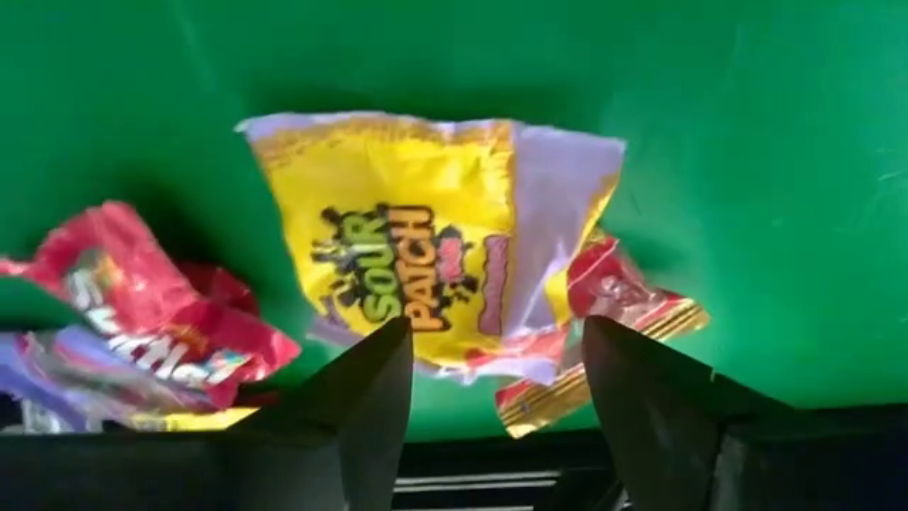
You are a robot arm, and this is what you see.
gripper lateral delta to the yellow crinkly wrapped candy packet near [405, 233]: left: 2.3 centimetres
the red wrapped packet near [623, 307] forward distance from tips along the tool axis: 1.3 centimetres
sideways alignment to the red wrapped packet near [623, 307]: right: 3.2 centimetres
the yellow crinkly wrapped candy packet near [405, 233] vertical alignment error from the tool axis, hand camera: up: 2.5 centimetres
the red wrapped packet near [623, 307] vertical offset from gripper line, tool frame: up: 0.1 centimetres
